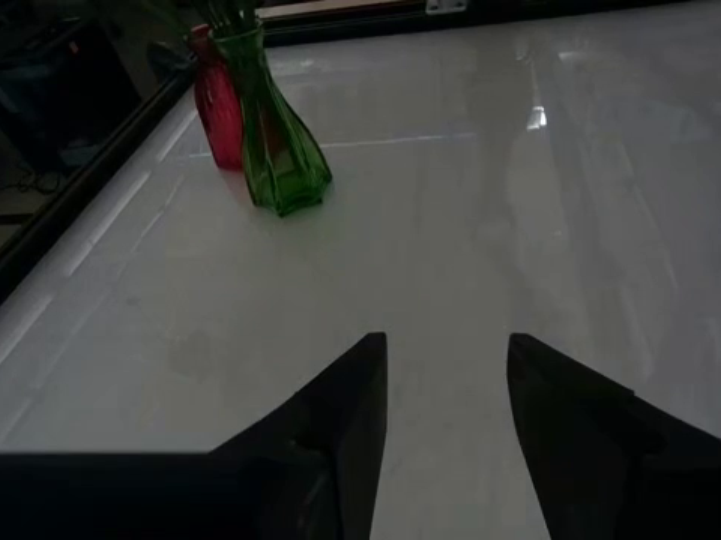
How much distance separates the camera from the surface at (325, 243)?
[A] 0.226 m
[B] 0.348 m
B
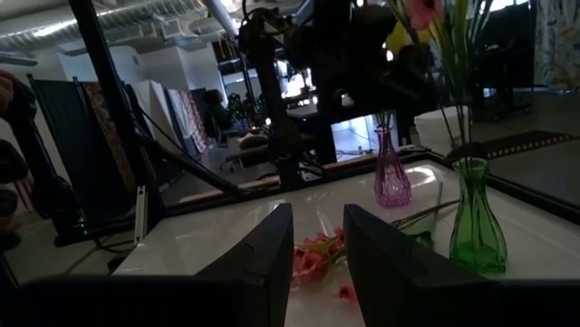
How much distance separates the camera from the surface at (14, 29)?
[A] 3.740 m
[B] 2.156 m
A
